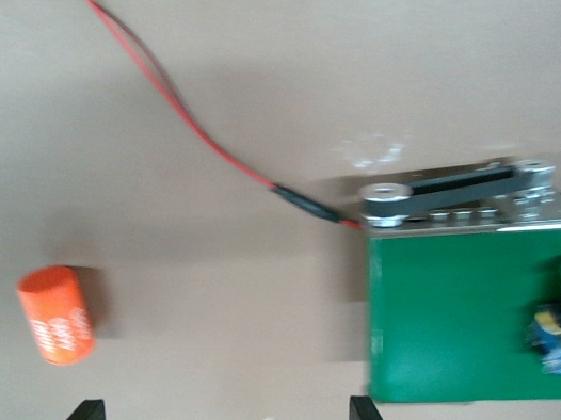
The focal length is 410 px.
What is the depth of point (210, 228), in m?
0.347
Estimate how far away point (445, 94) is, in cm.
27.9
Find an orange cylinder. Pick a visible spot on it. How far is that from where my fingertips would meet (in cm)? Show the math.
Where the fingertips would meet: at (230, 407), depth ~ 16.4 cm
Orange cylinder: at (57, 313), depth ~ 35.7 cm
Forward = object depth - fingertip depth = 35.7 - 16.4 = 19.3 cm
Right of the fingertips ~ -16.2 cm
Down from the fingertips ~ -0.7 cm
Total distance = sqrt(forward**2 + right**2 + down**2) = sqrt(19.3**2 + (-16.2)**2 + (-0.7)**2) = 25.2 cm
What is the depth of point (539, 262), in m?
0.257
